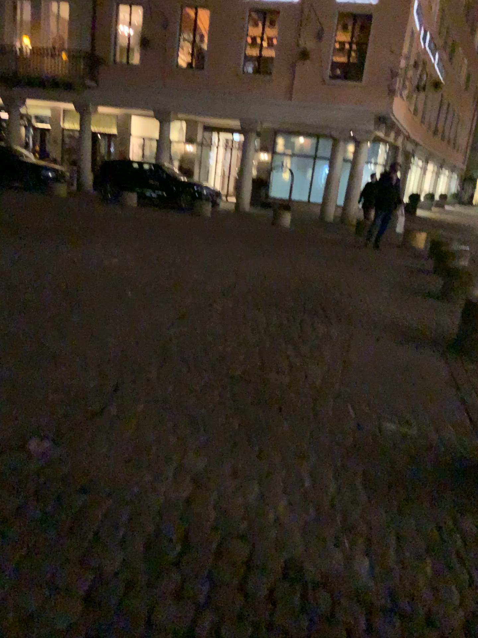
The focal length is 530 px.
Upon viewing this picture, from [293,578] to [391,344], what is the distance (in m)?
2.86

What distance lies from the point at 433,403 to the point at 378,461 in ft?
3.12

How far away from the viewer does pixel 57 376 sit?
272 cm

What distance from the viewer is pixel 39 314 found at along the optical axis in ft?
11.9

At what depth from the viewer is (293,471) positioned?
85.0 inches

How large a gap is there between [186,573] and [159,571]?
80 millimetres

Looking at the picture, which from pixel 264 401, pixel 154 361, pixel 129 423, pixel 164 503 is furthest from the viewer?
pixel 154 361

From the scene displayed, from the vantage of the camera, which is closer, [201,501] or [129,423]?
[201,501]

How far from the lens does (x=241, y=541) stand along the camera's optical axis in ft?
5.60

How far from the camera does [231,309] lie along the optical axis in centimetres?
452

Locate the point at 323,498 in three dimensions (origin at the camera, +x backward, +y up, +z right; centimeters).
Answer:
(-200, -70, 32)

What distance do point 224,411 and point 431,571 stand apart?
1201 mm

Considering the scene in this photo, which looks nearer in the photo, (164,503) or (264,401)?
(164,503)

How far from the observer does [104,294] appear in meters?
4.34

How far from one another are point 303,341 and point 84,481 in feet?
7.67

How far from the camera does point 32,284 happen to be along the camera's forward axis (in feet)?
14.2

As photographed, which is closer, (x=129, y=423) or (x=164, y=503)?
(x=164, y=503)

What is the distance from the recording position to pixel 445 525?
1.93m

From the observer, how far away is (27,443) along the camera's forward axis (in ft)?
6.83

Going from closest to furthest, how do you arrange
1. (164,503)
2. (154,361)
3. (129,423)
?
(164,503) < (129,423) < (154,361)

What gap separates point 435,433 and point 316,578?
137 centimetres

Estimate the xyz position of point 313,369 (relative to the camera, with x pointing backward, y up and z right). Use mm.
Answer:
(-3396, -365, 486)

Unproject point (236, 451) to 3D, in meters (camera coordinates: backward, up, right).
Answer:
(-2.25, -0.59, -0.01)
